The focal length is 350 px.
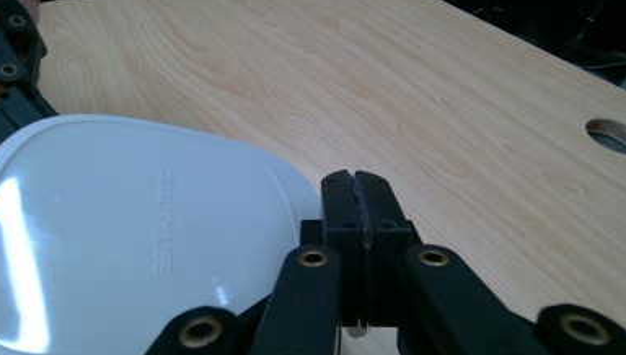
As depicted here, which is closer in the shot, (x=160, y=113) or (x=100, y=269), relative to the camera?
(x=100, y=269)

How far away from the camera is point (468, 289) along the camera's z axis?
6.1cm

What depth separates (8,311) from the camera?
0.081 meters

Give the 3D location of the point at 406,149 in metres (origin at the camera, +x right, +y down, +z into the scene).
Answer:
(0.079, -0.024, 0.295)

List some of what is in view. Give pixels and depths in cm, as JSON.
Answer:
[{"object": "lid", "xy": [132, 249], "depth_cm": 9.4}]

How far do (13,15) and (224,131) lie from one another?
16.8 cm

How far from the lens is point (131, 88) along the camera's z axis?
348mm

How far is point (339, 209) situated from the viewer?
91mm

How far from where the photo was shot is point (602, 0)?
5.145 ft

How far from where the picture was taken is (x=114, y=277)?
0.090m

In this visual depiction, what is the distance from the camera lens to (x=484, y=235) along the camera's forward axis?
24.1 cm

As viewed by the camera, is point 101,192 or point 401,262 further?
point 101,192

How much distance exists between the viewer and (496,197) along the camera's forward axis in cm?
26.3

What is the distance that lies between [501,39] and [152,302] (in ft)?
1.571

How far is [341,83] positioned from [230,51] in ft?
0.439

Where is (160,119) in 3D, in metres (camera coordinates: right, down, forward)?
(-0.134, -0.051, 0.315)

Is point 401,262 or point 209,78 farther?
point 209,78

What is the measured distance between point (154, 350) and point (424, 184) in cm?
24.4
